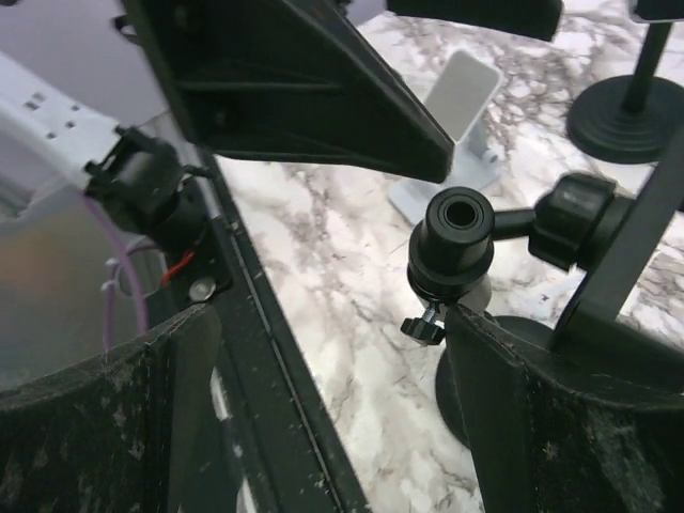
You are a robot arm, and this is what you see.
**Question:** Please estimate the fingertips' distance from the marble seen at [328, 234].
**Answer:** That's about 31 cm.

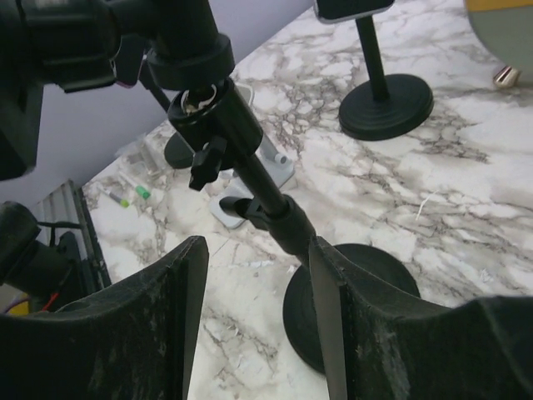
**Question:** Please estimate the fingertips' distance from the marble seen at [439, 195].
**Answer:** That's about 23 cm.

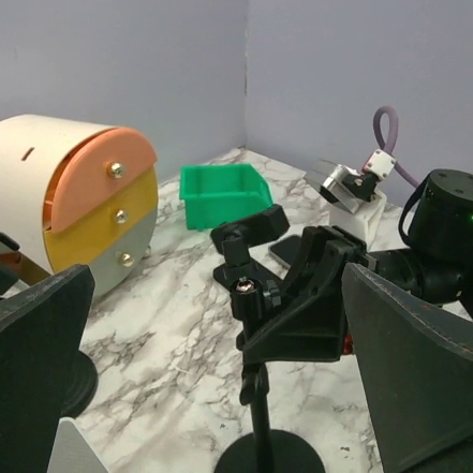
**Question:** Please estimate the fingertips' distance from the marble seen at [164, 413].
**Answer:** That's about 41 cm.

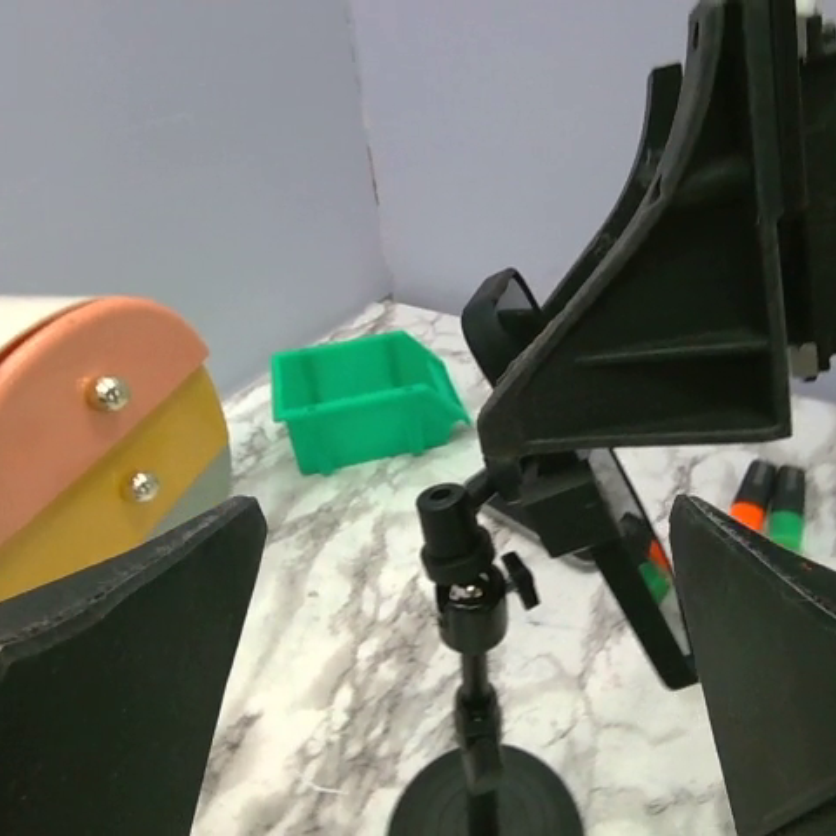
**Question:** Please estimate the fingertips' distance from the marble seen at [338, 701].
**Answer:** That's about 37 cm.

